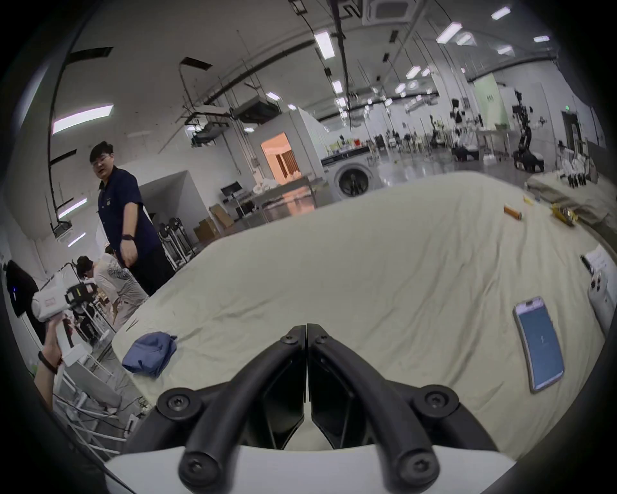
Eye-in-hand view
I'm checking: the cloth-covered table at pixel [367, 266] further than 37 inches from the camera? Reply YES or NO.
NO
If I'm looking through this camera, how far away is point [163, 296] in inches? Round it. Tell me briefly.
Maybe 30 inches.
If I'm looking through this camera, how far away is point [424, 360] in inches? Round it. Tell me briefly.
Looks like 8 inches.
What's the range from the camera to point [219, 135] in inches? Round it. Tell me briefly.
Approximately 226 inches.
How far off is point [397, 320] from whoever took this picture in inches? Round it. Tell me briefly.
That's 11 inches.
